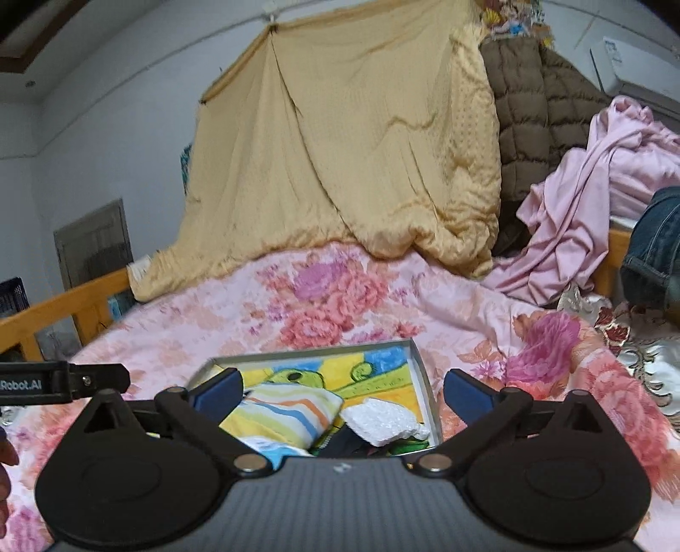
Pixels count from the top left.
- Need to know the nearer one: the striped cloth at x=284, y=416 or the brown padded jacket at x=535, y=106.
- The striped cloth
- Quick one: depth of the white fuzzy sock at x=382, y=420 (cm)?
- 29.6 cm
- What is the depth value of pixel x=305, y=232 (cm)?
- 82.3 cm
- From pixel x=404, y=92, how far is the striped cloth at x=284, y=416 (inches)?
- 41.4 in
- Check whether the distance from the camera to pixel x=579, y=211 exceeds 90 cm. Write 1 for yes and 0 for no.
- 0
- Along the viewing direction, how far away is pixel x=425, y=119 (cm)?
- 87.2 cm
